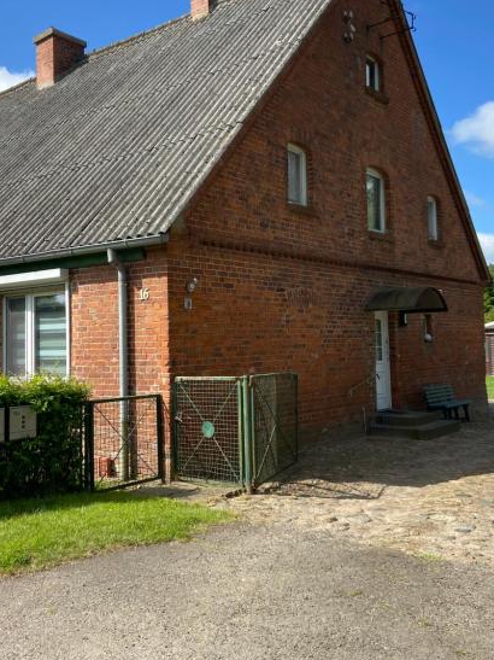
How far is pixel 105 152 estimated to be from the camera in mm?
11798

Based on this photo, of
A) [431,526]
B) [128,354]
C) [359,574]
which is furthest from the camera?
[128,354]

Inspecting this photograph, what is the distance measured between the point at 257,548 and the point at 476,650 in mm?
2346

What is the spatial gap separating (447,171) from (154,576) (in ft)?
48.6

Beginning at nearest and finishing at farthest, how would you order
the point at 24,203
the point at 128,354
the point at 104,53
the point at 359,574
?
1. the point at 359,574
2. the point at 128,354
3. the point at 24,203
4. the point at 104,53

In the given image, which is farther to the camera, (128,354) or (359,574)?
(128,354)

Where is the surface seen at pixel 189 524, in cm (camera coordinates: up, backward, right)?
(-192, -696, -57)

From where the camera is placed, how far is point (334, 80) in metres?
13.3

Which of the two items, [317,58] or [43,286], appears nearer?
[43,286]

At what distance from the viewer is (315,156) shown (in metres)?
12.5

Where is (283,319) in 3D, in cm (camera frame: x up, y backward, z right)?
(18, -1138, 59)

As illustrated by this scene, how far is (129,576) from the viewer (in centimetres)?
554

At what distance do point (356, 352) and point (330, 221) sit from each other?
253cm

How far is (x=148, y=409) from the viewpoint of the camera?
919cm

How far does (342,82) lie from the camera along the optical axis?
1357 cm

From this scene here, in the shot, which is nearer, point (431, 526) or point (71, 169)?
point (431, 526)

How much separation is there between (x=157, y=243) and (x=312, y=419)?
4732mm

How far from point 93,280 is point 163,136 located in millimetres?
2899

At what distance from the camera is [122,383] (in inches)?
370

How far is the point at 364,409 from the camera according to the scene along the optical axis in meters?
13.6

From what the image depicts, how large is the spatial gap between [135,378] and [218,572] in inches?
165

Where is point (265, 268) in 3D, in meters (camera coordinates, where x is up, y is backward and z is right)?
(0.97, -11.01, 0.29)

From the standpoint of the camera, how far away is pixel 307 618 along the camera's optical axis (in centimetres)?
476
